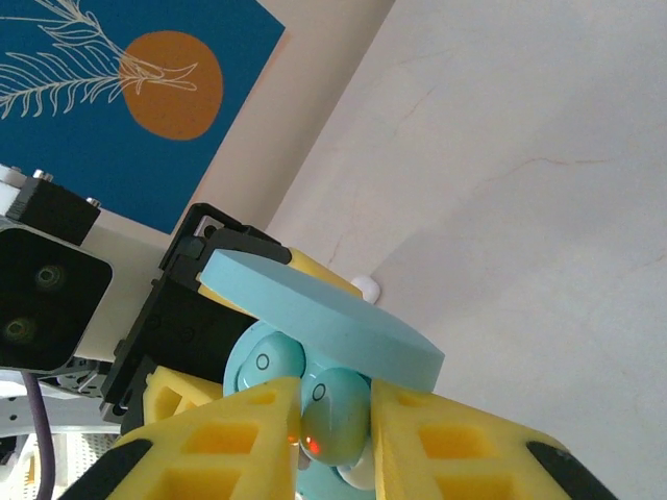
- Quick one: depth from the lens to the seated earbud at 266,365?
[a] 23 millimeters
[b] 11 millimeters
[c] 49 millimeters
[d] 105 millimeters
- d
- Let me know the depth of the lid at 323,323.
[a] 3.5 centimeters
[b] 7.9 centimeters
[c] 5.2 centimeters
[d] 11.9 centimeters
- b
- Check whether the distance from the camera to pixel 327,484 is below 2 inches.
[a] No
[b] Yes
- a
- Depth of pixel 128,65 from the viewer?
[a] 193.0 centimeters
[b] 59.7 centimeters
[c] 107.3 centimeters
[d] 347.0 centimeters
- b
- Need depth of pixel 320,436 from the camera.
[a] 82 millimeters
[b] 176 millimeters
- a
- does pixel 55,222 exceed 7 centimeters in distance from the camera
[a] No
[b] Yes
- b
